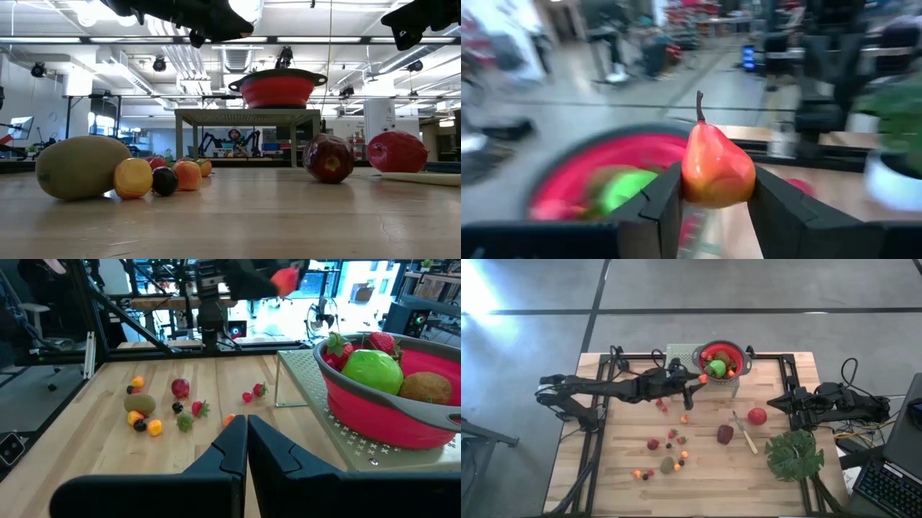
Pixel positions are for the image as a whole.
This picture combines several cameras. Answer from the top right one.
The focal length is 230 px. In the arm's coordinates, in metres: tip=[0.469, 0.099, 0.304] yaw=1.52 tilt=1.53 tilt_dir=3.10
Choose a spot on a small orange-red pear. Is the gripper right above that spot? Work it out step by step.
Small orange-red pear: pixel (717, 167)
Spot straight below the gripper: (715, 172)
Gap right in the picture ~ 0.000 m
Gap up in the picture ~ -0.020 m (measured in the arm's xy plane; from this camera angle, the point appears above the landing spot)
Picture right, in the arm's axes = (cos(yaw), sin(yaw)) = (cos(1.52), sin(1.52)) = (0.051, 0.999)
Picture up, in the arm's axes = (-sin(yaw), cos(yaw)) = (-0.999, 0.051)
Move = gap right * picture right + gap up * picture up = 0.000 * (0.051, 0.999) + (-0.020) * (-0.999, 0.051) = (0.020, -0.001) m
Target = tip + move = (0.469, 0.099) + (0.020, -0.001) = (0.489, 0.098) m
Distance to move = sqrt(0.020**2 + (-0.001)**2) = 0.02002 m
Lined up (within 0.02 m)? 0.02002 >= 0.02, so no
